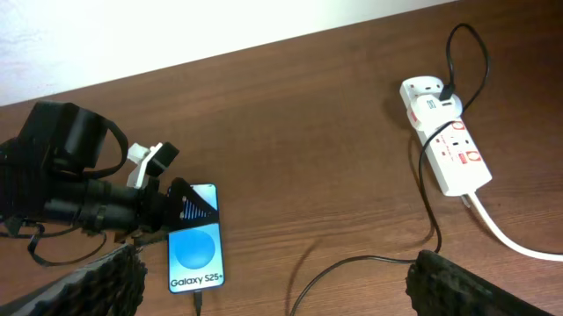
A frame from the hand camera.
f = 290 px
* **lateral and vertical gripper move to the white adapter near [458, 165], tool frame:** right 25.7 cm, down 10.9 cm
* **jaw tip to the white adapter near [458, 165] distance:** 40.7 cm
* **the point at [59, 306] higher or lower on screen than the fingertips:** lower
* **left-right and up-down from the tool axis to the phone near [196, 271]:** left 11.9 cm, down 24.5 cm
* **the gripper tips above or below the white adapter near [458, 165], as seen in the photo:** below
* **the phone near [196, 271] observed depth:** 40.5 cm
